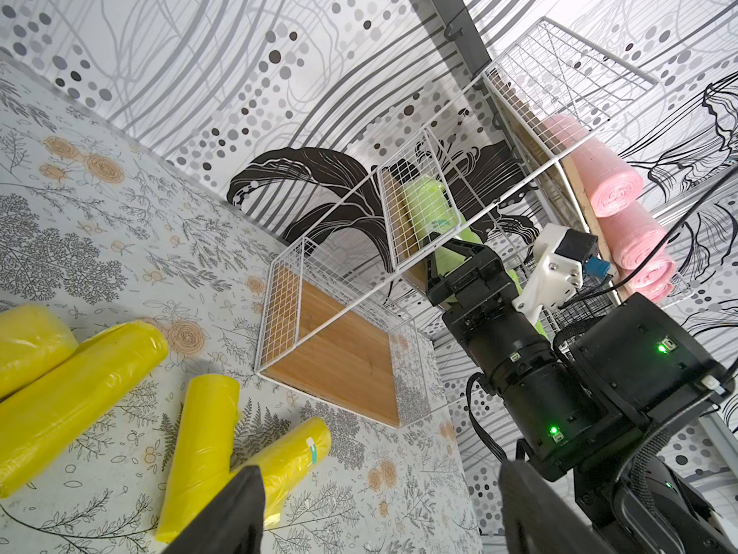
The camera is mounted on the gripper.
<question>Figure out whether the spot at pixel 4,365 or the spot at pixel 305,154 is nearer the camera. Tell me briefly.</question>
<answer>Closer: the spot at pixel 4,365</answer>
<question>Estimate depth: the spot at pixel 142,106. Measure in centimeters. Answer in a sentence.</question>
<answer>It's 48.5 cm away.</answer>
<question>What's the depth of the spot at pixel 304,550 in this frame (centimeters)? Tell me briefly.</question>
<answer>Approximately 37.8 cm.</answer>
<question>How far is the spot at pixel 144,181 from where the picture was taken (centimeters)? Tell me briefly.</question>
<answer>Approximately 46.4 cm.</answer>
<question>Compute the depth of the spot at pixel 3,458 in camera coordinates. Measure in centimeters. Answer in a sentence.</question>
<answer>I'd estimate 22.1 cm.</answer>
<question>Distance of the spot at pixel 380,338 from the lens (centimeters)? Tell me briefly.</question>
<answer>About 70.3 cm from the camera.</answer>
